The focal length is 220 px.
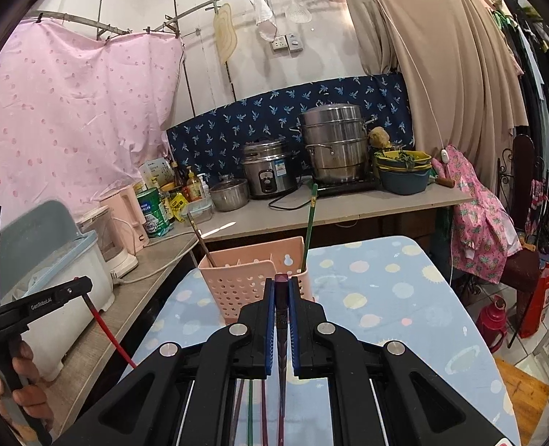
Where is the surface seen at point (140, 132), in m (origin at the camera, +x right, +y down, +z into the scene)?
(-0.734, -0.499, 1.001)

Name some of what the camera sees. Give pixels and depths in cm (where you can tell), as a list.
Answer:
- basket (240, 279): 37.1 cm
- dark maroon chopstick (282, 386)

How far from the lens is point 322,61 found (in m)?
1.081

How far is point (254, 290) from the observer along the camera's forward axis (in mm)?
380

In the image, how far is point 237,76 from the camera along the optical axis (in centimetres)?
116.3

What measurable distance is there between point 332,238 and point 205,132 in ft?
3.147

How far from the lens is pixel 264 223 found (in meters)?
0.797

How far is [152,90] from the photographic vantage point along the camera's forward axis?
0.992 metres

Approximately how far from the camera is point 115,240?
2.194 ft

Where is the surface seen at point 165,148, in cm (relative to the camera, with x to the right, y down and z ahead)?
(-70.2, -48.1, 127.3)

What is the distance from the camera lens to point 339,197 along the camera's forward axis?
34.88 inches

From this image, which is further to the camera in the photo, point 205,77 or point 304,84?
point 205,77

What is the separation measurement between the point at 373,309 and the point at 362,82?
3.856 ft

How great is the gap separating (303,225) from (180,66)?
1338mm

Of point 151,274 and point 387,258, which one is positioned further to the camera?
point 151,274

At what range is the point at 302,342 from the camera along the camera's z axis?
67 mm

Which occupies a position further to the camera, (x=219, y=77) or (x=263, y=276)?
(x=219, y=77)

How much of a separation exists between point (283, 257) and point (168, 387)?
376mm
